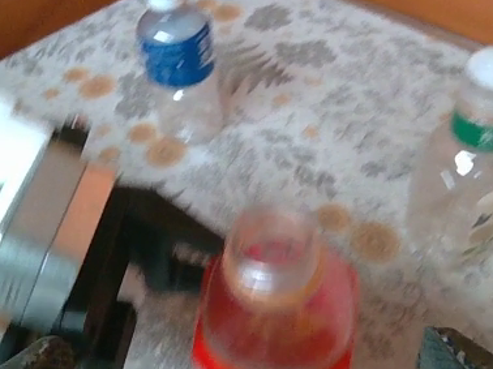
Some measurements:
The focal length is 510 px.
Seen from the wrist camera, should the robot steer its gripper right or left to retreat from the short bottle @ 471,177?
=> Left.
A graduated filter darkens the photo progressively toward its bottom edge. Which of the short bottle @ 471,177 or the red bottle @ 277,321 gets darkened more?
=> The red bottle.
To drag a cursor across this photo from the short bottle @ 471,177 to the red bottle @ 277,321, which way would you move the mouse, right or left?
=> Left.
